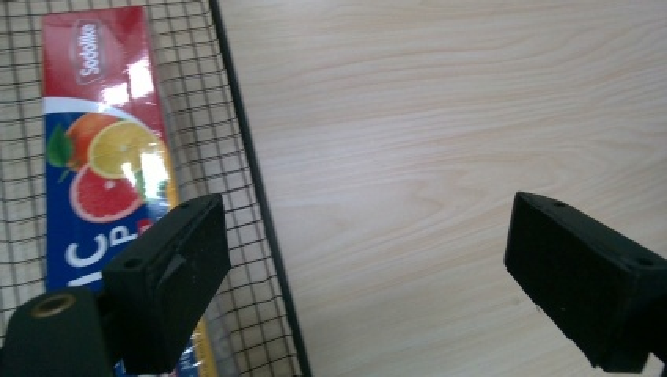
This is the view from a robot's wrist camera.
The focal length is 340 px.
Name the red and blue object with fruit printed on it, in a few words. A carton or box with a fruit design
If I'm looking through this camera, how far away is the flat box at pixel x=101, y=140? 15.3 centimeters
What's the depth of pixel x=117, y=109 in this frame? 16.1 centimeters
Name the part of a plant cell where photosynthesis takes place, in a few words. The chloroplast
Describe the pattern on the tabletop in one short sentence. It has a pale wood-grain pattern with fine streaks.
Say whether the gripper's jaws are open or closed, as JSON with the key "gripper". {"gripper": "open"}
How far does pixel x=137, y=253 lie from the point of view of this shot? 6.6 centimeters
Is pixel x=548, y=278 less than 20 centimeters out from the lens? Answer yes or no. yes
